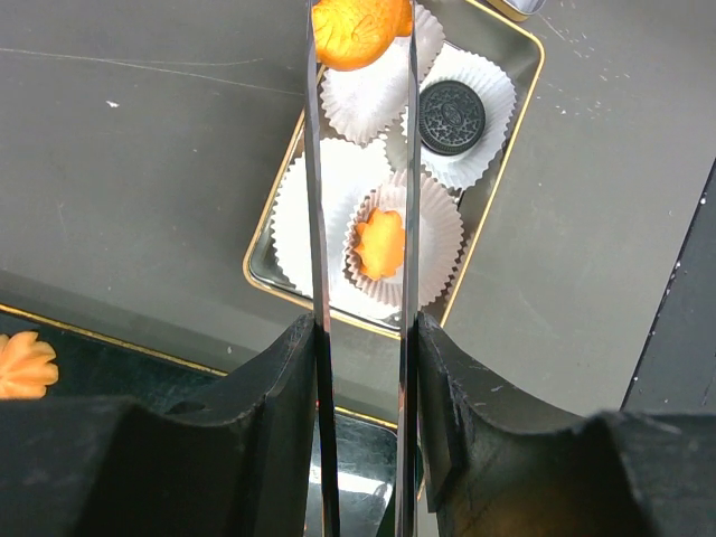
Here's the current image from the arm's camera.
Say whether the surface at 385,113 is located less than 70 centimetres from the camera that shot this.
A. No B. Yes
B
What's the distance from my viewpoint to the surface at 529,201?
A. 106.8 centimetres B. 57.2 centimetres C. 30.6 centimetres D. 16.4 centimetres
C
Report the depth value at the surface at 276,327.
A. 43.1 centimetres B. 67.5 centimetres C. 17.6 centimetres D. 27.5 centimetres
D
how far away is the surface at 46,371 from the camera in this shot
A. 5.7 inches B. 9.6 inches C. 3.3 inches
B
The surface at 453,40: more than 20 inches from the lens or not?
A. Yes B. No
B
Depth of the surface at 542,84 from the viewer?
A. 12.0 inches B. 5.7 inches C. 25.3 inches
A
